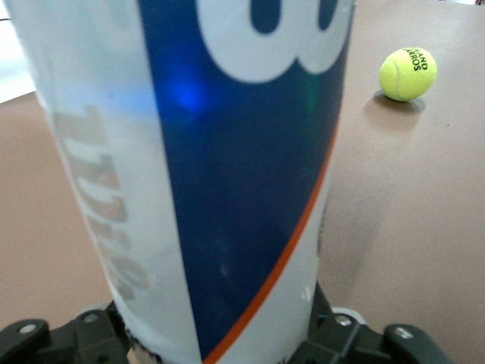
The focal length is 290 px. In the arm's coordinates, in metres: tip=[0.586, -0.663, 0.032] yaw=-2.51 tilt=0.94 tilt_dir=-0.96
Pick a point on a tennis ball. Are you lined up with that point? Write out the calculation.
Tennis ball: pixel (408, 71)
Where the gripper would land, going straight down: (227, 322)
Offset right in the picture ≈ 0.217 m
Offset up in the picture ≈ 0.283 m
Picture right, in the arm's axes = (cos(yaw), sin(yaw)) = (cos(-2.51), sin(-2.51)) = (-0.807, -0.590)
Picture up, in the arm's axes = (-sin(yaw), cos(yaw)) = (0.590, -0.807)
Move = offset right × picture right + offset up × picture up = 0.217 × (-0.807, -0.590) + 0.283 × (0.590, -0.807) = (-0.008, -0.356) m
New position = tip + move = (0.586, -0.663) + (-0.008, -0.356) = (0.578, -1.019) m
Distance to move = √((-0.008)² + (-0.356)²) = 0.356 m
Lined up (within 0.02 m)? 0.356 ≥ 0.02, so no
